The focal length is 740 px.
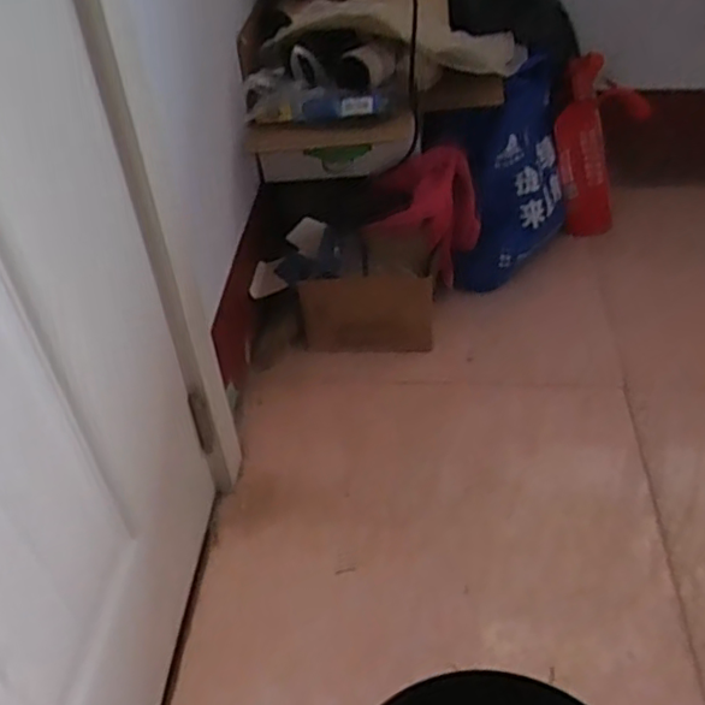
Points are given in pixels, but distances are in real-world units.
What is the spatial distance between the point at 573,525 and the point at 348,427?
0.367 m

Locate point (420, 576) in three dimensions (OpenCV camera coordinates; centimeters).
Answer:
(8.8, 29.1, 96.3)

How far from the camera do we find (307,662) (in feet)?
2.883

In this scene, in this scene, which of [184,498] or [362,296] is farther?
[362,296]

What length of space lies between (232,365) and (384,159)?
0.415 meters

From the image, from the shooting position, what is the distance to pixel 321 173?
123.6 centimetres

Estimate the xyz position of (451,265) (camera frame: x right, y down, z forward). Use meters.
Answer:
(0.178, -0.157, 1.334)

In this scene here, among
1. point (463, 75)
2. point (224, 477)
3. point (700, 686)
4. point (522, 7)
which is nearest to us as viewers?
point (700, 686)

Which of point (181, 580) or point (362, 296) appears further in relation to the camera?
point (362, 296)

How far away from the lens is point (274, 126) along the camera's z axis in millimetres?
1181

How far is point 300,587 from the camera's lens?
94.8 cm

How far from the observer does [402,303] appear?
1.264 meters

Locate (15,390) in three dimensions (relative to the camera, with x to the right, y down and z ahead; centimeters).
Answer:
(-24.2, 2.7, 53.2)

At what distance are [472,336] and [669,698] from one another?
2.152 feet

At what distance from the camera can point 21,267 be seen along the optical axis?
1.760ft

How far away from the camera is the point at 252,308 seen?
49.55 inches

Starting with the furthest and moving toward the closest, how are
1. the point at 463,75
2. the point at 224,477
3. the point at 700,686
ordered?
1. the point at 463,75
2. the point at 224,477
3. the point at 700,686

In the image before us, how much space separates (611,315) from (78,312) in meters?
0.972

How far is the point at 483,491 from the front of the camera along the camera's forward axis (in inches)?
42.87

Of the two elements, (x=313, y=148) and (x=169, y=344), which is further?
(x=313, y=148)

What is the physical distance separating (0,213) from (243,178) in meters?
0.686

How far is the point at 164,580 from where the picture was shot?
861 millimetres

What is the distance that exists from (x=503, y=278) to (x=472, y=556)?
56.9cm
